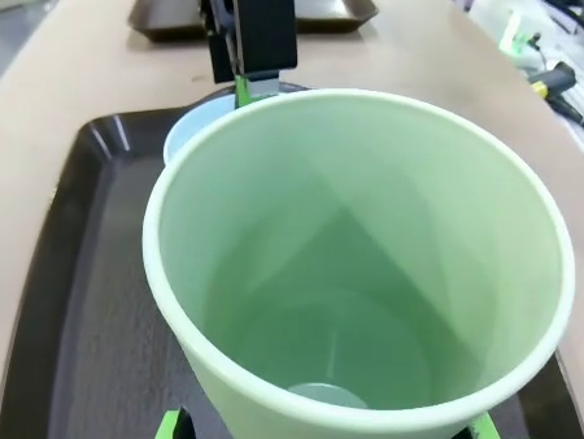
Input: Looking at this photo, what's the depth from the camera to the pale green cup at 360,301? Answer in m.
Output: 0.157 metres
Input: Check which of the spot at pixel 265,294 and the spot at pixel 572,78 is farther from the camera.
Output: the spot at pixel 572,78
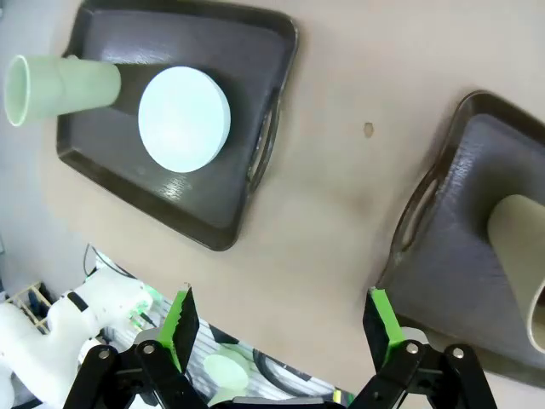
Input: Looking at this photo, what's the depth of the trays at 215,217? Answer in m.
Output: 0.395 metres
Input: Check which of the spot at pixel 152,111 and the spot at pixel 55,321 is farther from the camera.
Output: the spot at pixel 55,321
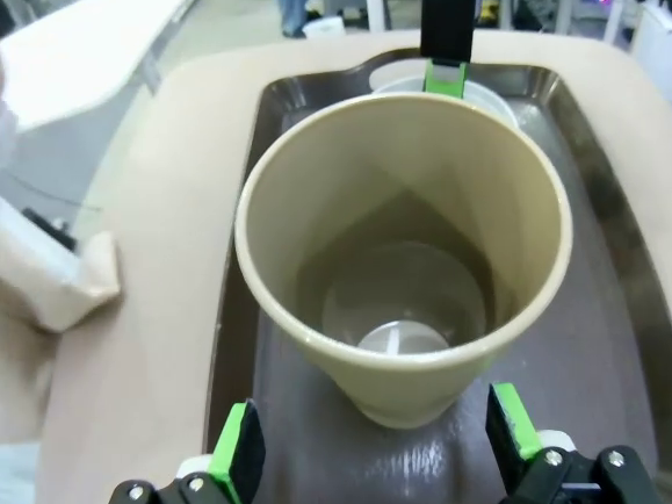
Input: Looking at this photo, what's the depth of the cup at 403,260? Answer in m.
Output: 0.192 metres
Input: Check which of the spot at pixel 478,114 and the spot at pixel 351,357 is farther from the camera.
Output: the spot at pixel 478,114
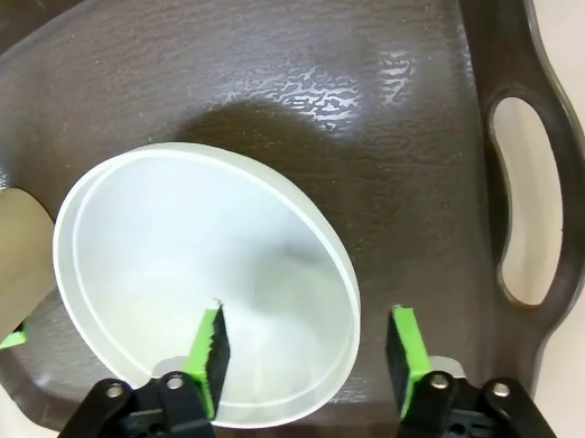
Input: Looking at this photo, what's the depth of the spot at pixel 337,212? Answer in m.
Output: 0.164 metres
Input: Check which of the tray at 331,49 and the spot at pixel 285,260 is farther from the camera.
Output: the spot at pixel 285,260
